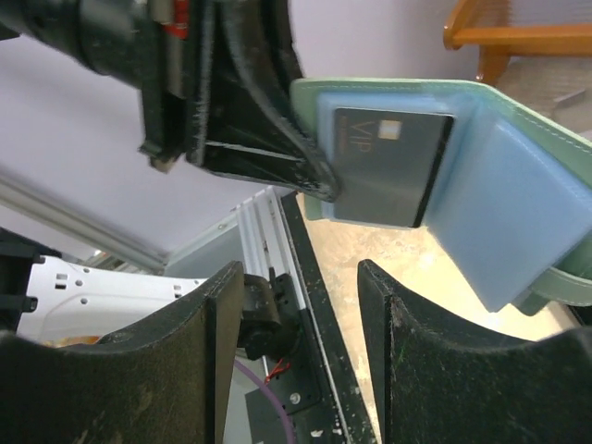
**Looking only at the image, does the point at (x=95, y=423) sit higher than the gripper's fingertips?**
No

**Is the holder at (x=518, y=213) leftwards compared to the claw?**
No

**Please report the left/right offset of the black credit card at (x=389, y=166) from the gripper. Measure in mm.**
Right 46 millimetres

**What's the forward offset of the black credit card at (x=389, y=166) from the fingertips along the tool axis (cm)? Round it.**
6 centimetres

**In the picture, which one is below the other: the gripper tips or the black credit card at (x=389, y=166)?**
The gripper tips

